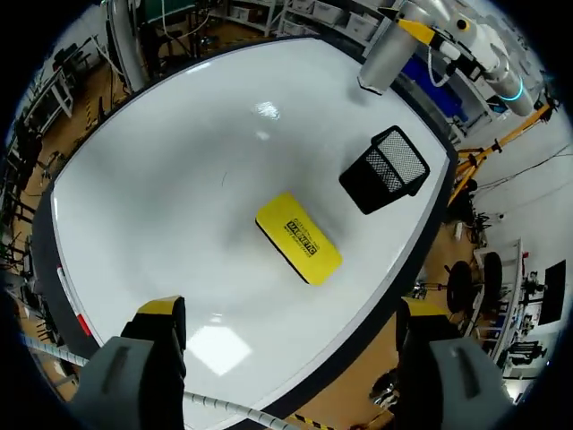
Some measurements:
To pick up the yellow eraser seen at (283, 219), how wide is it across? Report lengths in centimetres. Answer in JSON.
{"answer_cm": 5.1}
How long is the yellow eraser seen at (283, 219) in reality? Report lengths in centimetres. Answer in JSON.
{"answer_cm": 10.9}
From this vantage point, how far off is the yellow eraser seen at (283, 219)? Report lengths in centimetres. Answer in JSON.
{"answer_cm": 21.4}
